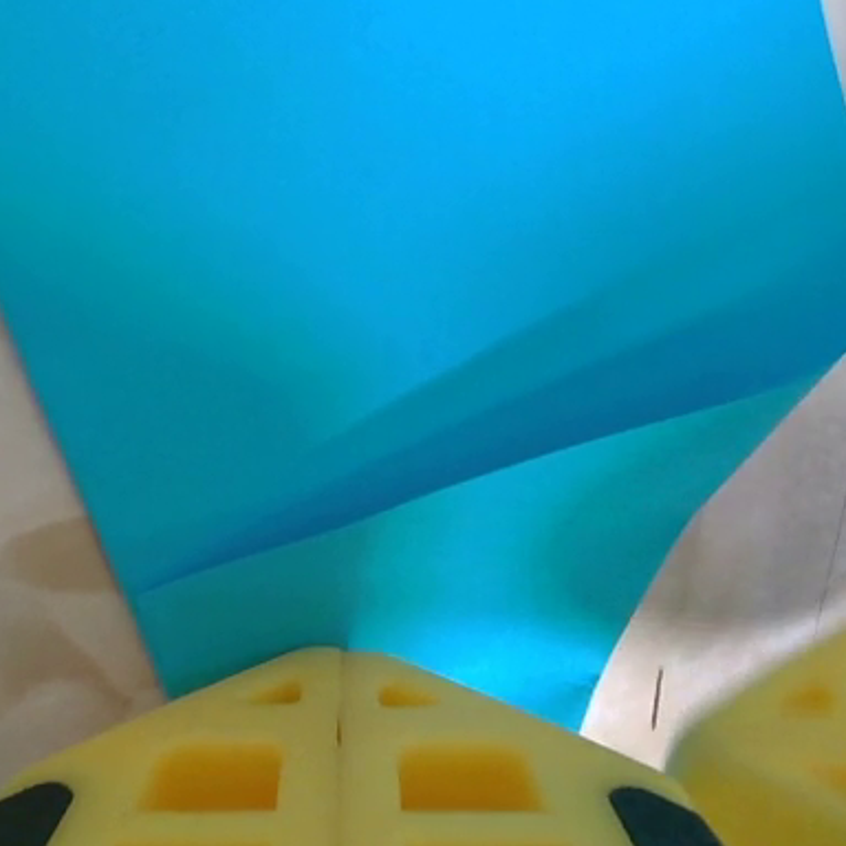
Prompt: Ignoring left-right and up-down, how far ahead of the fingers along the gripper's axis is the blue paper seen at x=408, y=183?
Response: For the fingertips to be even with the blue paper, the arm must advance 1.4 cm.

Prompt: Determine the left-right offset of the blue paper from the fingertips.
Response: To line the gripper up with the blue paper, it needs to move 0.6 cm to the right.

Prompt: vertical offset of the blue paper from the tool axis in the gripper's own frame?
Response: From the hand camera's perspective, the blue paper is offset from the gripper centerline by 5.2 cm up.

